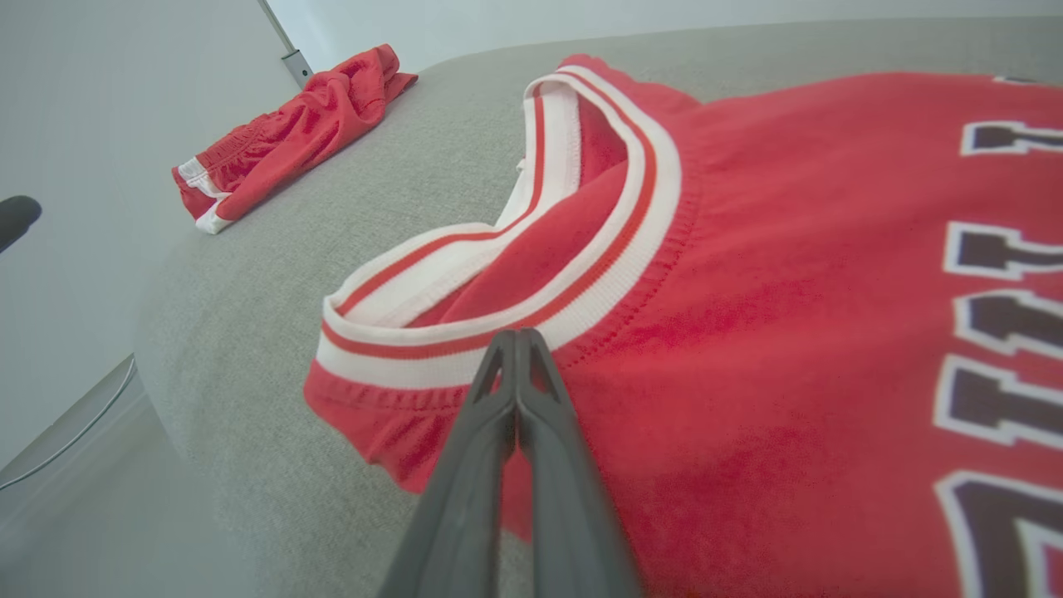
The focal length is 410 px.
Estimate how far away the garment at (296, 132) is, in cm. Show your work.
True size ≈ 24.7 cm
Opposite edges: (185, 207), (399, 64)
Size in the image = √((399 - 185)² + (207 - 64)²) = 257 px
Distance = focal length × true size / size in the image = 410 × 24.7 / 257 = 39.4 cm
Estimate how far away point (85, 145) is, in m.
0.67
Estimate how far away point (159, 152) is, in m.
0.76
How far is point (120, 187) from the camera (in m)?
0.72
